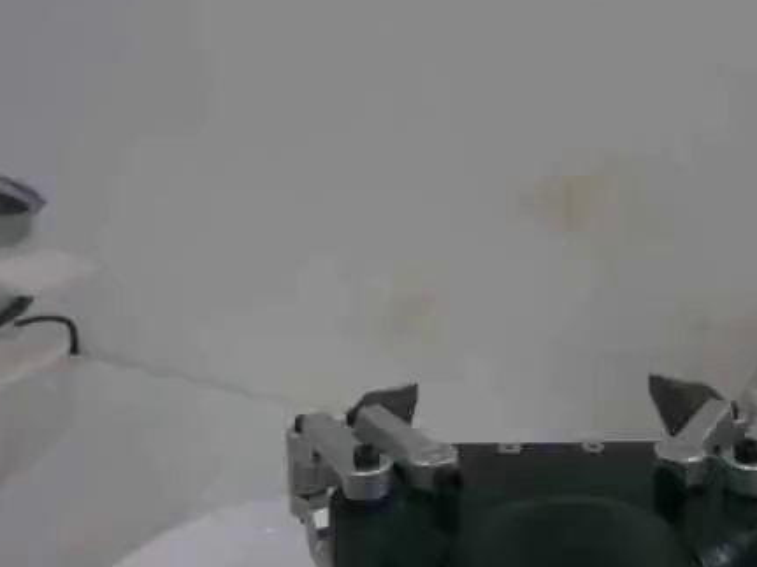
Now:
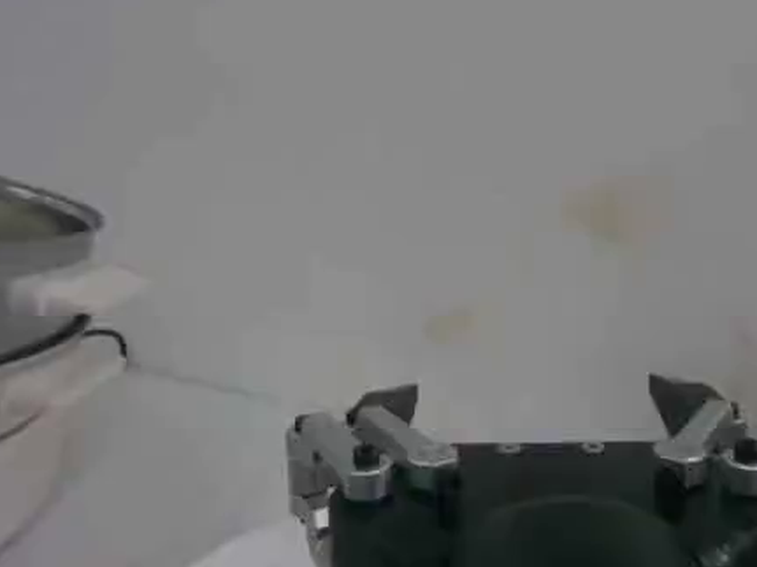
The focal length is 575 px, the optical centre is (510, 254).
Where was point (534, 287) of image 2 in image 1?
[494, 275]
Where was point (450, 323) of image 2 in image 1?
[410, 311]
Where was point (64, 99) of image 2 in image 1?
[7, 77]
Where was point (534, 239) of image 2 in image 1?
[495, 227]
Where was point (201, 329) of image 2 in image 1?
[155, 316]
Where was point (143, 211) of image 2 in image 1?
[94, 195]
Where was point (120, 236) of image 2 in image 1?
[65, 220]
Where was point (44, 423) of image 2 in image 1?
out of view
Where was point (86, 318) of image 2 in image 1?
[26, 301]
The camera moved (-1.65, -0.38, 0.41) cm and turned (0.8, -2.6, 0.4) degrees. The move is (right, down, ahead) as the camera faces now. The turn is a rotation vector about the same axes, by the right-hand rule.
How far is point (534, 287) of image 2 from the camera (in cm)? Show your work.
Match in image 1: (494, 275)
Lens distortion: small
With the camera's turn undone = (494, 275) rotated by (-0.8, 2.6, -0.4) degrees = (520, 283)
Disparity in x = 520 - 534 = -14 px
Pixels from centre = 520 - 510 = 10 px
Depth = (focal length * move right - pixels from centre * move ahead) / disparity = (575 * (-1.65) - 10 * 0.41) / (-14) = (-948.75 - 4.1) / (-14) = -952.85 / (-14) = 68.1 cm
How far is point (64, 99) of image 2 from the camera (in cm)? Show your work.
Match in image 1: (7, 77)
Lens distortion: too large to triangulate
Depth by eye ≈ 63.9 cm
